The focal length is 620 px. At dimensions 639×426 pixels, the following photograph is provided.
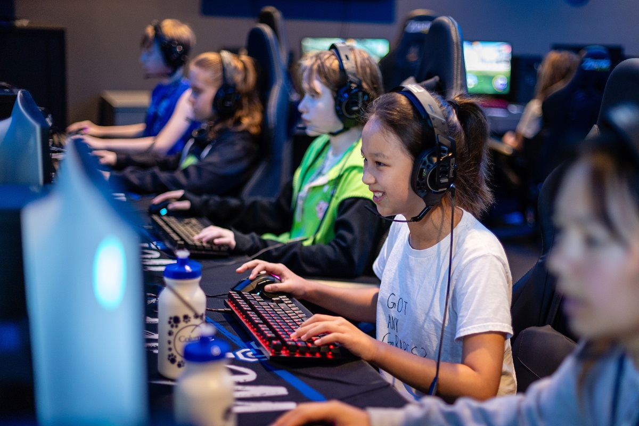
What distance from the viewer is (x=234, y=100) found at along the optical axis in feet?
7.86

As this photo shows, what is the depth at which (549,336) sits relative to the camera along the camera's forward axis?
116cm

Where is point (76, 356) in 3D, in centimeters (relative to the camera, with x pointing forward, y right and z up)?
(58, -23, -13)

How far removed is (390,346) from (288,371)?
0.60 feet

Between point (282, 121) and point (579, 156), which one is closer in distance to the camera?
point (579, 156)

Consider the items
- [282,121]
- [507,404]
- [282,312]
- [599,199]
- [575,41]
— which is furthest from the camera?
[575,41]

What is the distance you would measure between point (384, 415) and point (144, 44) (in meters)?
2.97

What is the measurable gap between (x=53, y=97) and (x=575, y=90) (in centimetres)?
267

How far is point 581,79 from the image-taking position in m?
3.43

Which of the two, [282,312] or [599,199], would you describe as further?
[282,312]

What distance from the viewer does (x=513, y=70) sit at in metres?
4.94

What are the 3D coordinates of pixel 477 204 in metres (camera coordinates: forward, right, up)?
(1.24, 0.31, 0.02)

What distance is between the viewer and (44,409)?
25.8 inches

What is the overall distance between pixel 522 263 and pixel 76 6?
351cm

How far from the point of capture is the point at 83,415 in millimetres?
579

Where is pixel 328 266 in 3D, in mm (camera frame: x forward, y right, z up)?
(1615, 23, -139)

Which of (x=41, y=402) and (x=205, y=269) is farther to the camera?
(x=205, y=269)

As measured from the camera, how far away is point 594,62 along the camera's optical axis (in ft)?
11.3

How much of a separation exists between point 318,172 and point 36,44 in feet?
4.74

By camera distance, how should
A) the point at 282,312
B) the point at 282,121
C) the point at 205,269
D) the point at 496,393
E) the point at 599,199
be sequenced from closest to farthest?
the point at 599,199, the point at 496,393, the point at 282,312, the point at 205,269, the point at 282,121

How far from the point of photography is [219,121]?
8.05 feet

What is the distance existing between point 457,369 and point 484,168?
17.3 inches

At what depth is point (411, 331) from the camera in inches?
46.5
